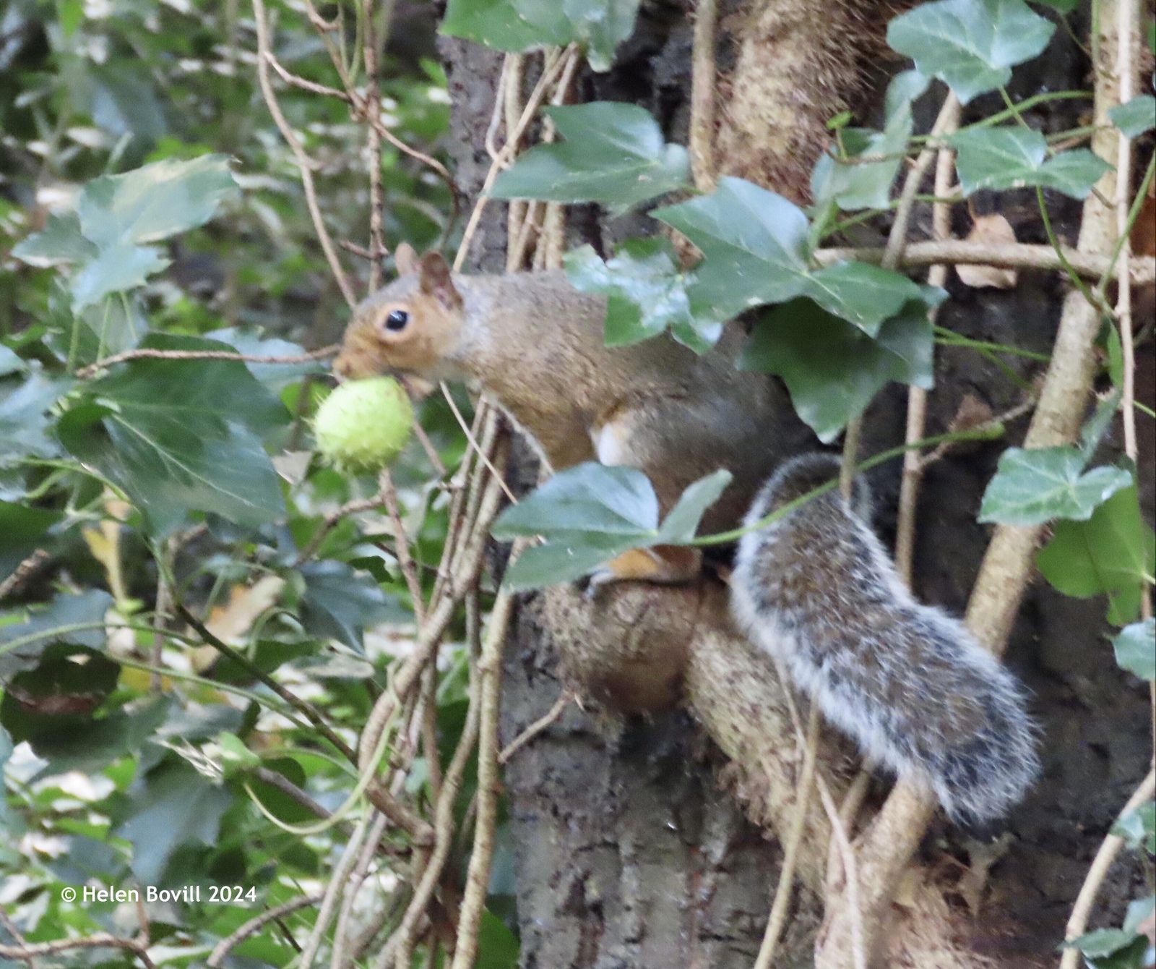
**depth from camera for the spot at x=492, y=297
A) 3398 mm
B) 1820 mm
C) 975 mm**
C)

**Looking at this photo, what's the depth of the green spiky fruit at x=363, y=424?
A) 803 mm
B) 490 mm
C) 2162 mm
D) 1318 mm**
A)

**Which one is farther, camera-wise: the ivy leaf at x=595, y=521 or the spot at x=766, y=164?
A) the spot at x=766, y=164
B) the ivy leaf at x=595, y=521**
A)

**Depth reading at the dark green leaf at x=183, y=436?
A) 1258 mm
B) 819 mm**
B)

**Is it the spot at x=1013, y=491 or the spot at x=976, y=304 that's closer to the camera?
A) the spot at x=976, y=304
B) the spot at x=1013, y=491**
B)

